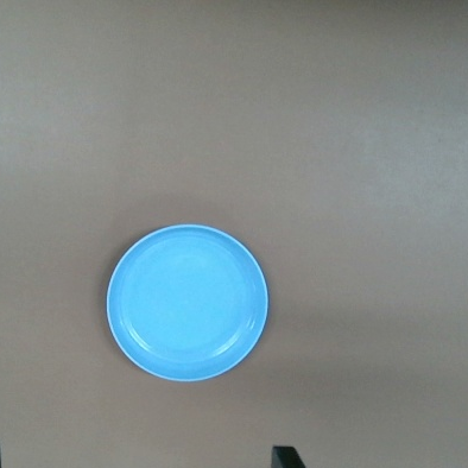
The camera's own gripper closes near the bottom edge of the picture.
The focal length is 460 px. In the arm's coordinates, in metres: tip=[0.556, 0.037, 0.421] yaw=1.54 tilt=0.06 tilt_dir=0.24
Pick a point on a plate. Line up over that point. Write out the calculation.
Plate: at (187, 296)
Spot straight below the gripper: (152, 276)
Gap right in the picture ≈ 0.042 m
Gap up in the picture ≈ -0.027 m
Picture right, in the arm's axes = (cos(yaw), sin(yaw)) = (cos(1.54), sin(1.54)) = (0.031, 1.000)
Picture up, in the arm's axes = (-sin(yaw), cos(yaw)) = (-1.000, 0.031)
Move = gap right × picture right + gap up × picture up = 0.042 × (0.031, 1.000) + (-0.027) × (-1.000, 0.031) = (0.028, 0.041) m
Goal = tip + move = (0.556, 0.037) + (0.028, 0.041) = (0.584, 0.078) m
Length of the move = √(0.028² + 0.041²) = 0.050 m
Already lined up (within 0.02 m)? 0.050 ≥ 0.02, so no
